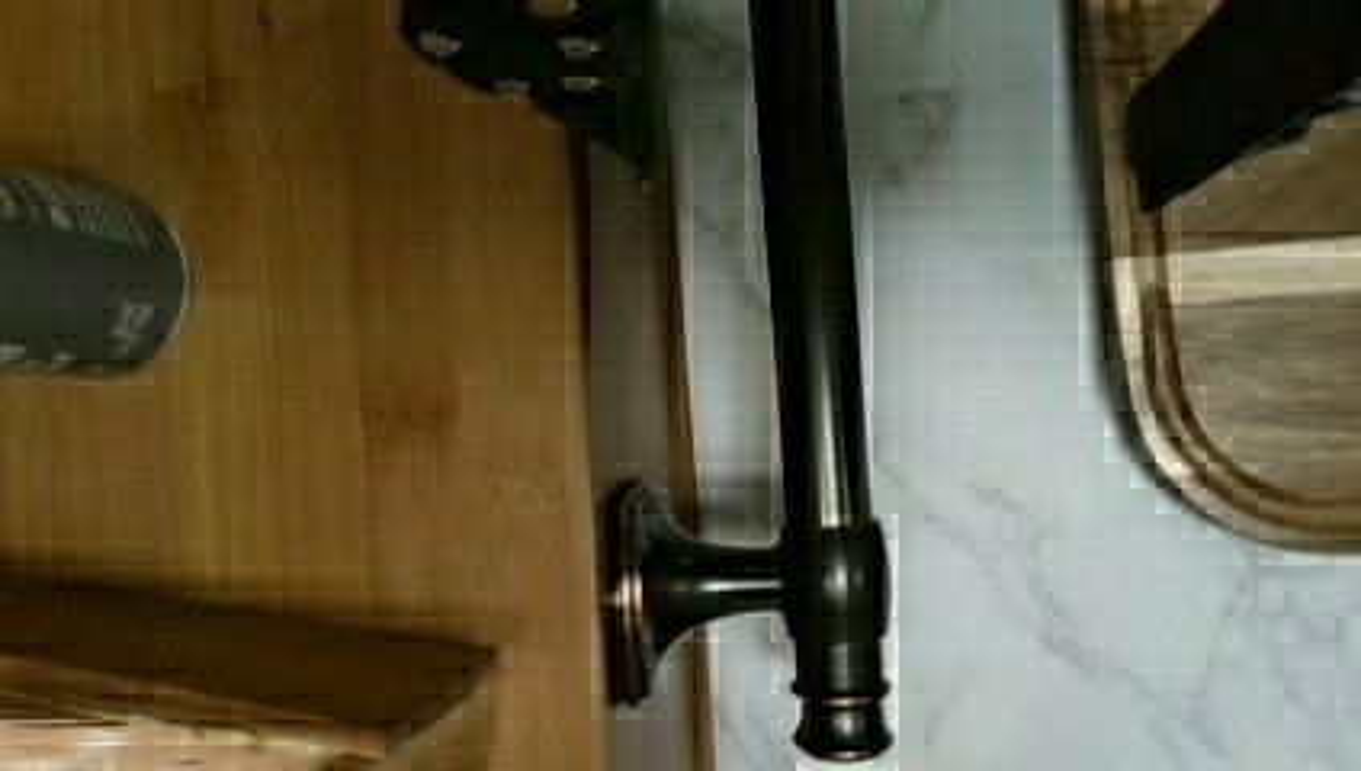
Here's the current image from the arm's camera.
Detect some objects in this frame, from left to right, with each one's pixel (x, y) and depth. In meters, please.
wooden board: [88, 673]; 0.171 m
dark gray can: [94, 281]; 0.193 m
wooden board: [367, 409]; 0.211 m
black metal bar handle: [826, 573]; 0.239 m
wooden board: [1234, 310]; 0.288 m

